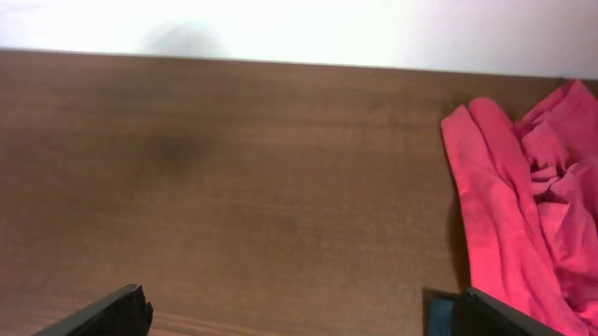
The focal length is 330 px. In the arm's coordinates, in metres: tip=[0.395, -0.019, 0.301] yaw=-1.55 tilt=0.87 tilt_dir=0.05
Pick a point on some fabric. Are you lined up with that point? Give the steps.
Fabric: at (541, 167)
Spot straight below the gripper: (307, 330)
Gap right in the picture ~ 0.290 m
Gap up in the picture ~ 0.185 m
Picture right, in the arm's axes = (cos(yaw), sin(yaw)) = (cos(-1.55), sin(-1.55)) = (0.021, -1.000)
Picture up, in the arm's axes = (-sin(yaw), cos(yaw)) = (1.000, 0.021)
Move = gap right * picture right + gap up * picture up = 0.290 * (0.021, -1.000) + 0.185 * (1.000, 0.021) = (0.191, -0.286) m
Goal = tip + move = (0.395, -0.019) + (0.191, -0.286) = (0.586, -0.305) m
Length of the move = sqrt(0.191**2 + (-0.286)**2) = 0.344 m
Lined up (within 0.02 m)? 0.344 >= 0.02, so no
